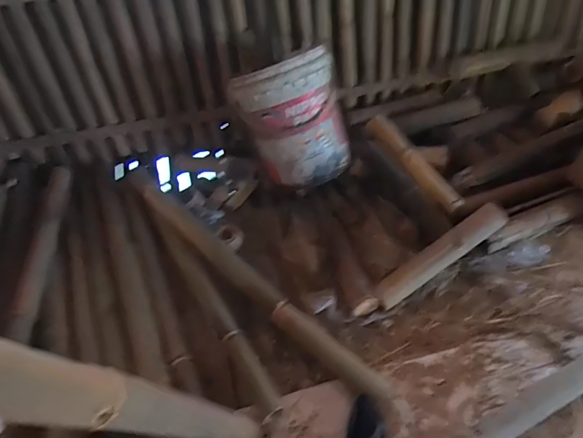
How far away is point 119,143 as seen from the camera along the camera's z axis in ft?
4.913

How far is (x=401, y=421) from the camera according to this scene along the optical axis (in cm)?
88.8

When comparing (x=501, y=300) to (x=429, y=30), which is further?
(x=429, y=30)

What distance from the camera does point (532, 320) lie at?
1.040 meters

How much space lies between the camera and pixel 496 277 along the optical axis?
3.637 feet

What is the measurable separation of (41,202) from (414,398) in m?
1.303

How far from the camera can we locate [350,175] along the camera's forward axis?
4.787 ft

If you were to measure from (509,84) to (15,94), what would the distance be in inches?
69.74

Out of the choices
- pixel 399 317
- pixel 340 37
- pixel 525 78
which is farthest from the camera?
pixel 525 78

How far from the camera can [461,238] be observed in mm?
1072

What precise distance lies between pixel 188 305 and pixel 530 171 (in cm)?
114.1

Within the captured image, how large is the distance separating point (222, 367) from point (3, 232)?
0.872 meters

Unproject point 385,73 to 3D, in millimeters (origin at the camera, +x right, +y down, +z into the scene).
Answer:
(350, -544, 1490)

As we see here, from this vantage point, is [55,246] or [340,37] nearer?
[55,246]

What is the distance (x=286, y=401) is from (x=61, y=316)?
0.664 meters

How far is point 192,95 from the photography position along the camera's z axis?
4.826 ft

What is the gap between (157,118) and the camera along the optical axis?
4.813 feet

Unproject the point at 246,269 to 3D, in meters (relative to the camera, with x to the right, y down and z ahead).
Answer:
(-0.132, 0.149, 1.170)

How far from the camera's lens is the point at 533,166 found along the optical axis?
4.247 feet

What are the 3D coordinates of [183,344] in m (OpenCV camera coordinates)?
(-0.265, 0.310, 0.985)

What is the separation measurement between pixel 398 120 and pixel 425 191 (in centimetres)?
32.0

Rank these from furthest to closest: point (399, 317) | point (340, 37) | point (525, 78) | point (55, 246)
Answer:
point (525, 78)
point (340, 37)
point (55, 246)
point (399, 317)

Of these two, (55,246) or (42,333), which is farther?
(55,246)
